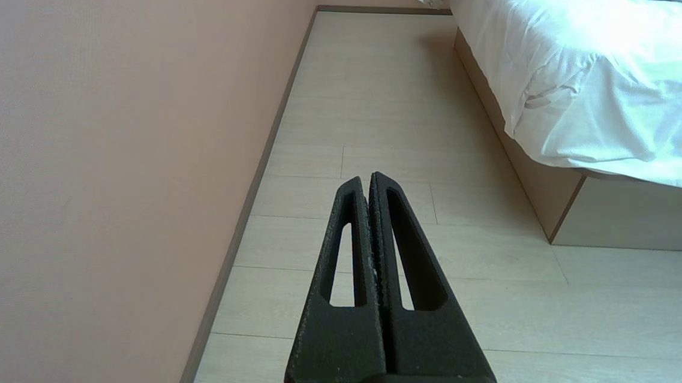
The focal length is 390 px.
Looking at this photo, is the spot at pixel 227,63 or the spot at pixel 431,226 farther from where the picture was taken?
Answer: the spot at pixel 431,226
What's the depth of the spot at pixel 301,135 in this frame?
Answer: 1.49 meters
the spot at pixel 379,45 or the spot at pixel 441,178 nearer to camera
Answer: the spot at pixel 441,178
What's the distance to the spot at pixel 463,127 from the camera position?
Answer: 1.55 meters
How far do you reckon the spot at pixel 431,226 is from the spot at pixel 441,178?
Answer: 0.24 meters
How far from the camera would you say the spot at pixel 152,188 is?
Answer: 0.58 meters
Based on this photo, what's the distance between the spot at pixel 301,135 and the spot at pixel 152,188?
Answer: 0.94 meters
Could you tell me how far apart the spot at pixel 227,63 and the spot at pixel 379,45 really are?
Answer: 1.49 meters
